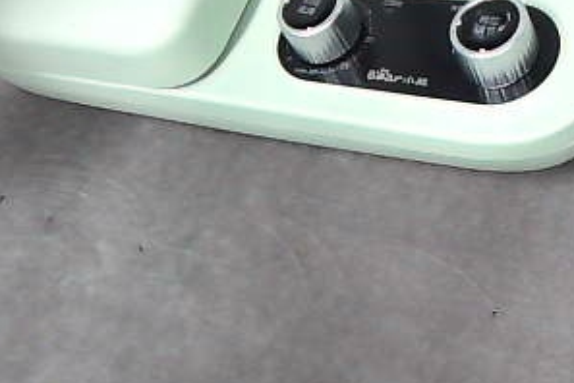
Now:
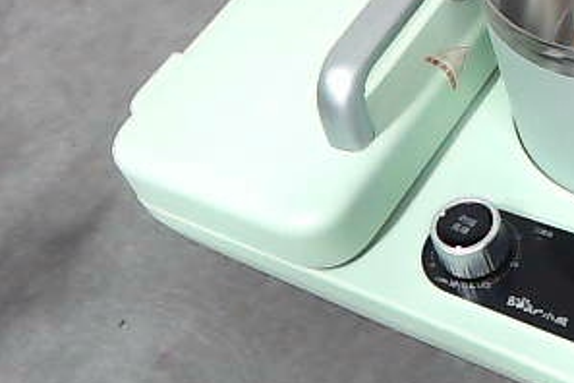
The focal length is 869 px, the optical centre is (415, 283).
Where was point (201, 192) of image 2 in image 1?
[40, 31]
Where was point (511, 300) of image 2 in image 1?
[370, 74]
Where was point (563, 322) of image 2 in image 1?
[423, 82]
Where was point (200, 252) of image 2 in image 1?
[66, 114]
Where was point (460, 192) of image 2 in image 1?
out of view
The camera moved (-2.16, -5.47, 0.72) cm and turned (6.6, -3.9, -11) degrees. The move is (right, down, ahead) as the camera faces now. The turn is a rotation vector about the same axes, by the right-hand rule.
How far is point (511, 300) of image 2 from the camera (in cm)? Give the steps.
Match in image 1: (370, 74)
Lens distortion: small
Without the rotation = (370, 74) rotated by (-6.6, 3.9, 11) degrees = (460, 178)
Disparity in y = 178 - 300 = -122 px
Pixels from centre = 178 - 283 = -105 px
Depth = (focal length · move down - pixels from centre · move ahead) / disparity = (869 · (-5.47) - (-105) · 0.72) / (-122) = (-4753.43 - (-75.6)) / (-122) = -4677.83 / (-122) = 38.3 cm
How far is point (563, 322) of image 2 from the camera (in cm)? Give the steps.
Match in image 1: (423, 82)
Lens distortion: small
Without the rotation = (423, 82) rotated by (-6.6, 3.9, 11) degrees = (509, 195)
Disparity in y = 195 - 322 = -127 px
Pixels from centre = 195 - 283 = -88 px
Depth = (focal length · move down - pixels from centre · move ahead) / disparity = (869 · (-5.47) - (-88) · 0.72) / (-127) = (-4753.43 - (-63.36)) / (-127) = -4690.07 / (-127) = 36.9 cm
